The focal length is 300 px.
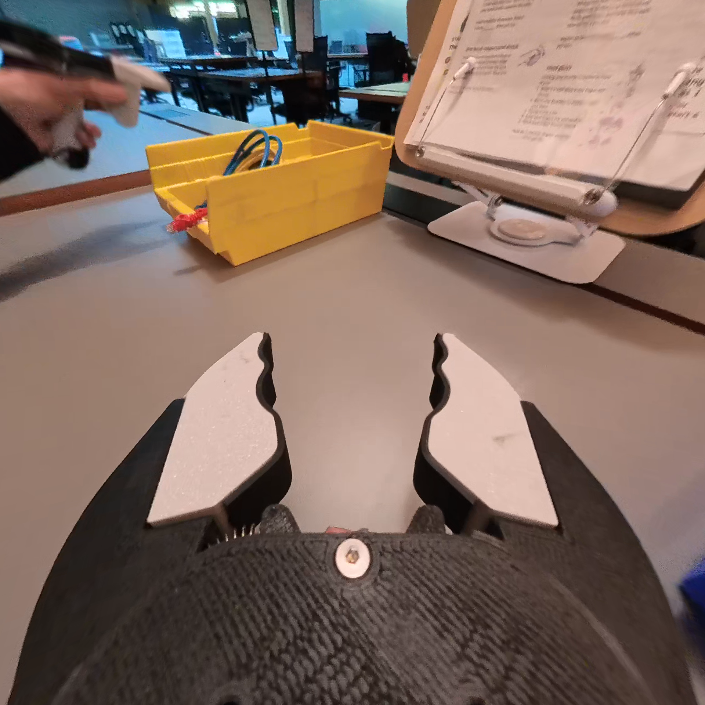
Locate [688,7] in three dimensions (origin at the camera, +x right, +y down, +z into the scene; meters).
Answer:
(0.239, -0.245, 0.210)

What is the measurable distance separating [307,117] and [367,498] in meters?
4.010

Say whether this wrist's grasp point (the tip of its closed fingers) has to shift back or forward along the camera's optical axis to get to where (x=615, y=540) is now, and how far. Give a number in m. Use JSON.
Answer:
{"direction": "back", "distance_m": 0.088}

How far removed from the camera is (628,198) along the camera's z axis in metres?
0.238

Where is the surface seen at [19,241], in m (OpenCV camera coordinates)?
(-0.488, -0.162, 0.434)

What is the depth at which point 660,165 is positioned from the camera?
0.731 ft

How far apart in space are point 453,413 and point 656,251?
0.497 m

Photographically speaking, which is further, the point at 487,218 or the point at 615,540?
the point at 487,218

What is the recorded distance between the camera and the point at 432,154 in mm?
335

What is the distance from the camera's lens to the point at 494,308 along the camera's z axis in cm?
30.9

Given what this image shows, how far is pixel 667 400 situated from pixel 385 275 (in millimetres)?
271

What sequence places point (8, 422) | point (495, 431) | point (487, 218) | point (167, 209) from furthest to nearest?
point (487, 218) > point (167, 209) > point (8, 422) > point (495, 431)

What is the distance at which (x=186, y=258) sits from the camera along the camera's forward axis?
39.3 centimetres

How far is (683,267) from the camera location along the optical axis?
0.356m

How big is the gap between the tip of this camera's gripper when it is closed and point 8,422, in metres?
0.276

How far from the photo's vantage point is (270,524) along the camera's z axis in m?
0.058

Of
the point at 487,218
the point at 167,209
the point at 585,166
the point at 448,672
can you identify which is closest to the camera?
the point at 448,672

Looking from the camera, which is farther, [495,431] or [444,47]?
[444,47]

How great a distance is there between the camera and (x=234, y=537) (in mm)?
66

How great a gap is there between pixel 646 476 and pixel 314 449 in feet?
0.697

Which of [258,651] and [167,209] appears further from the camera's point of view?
[167,209]

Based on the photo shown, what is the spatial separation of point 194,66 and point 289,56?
3.810 feet

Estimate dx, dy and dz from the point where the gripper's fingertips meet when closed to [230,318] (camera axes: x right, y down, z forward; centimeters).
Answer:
(-12.5, -2.6, 15.9)

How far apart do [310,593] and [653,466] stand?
249mm

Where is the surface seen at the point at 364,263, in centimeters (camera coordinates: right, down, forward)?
(1.5, -11.5, 38.0)

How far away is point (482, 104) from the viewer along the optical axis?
1.007 feet

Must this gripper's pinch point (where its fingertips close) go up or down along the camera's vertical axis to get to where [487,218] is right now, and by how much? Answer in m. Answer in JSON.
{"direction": "up", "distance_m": 0.200}
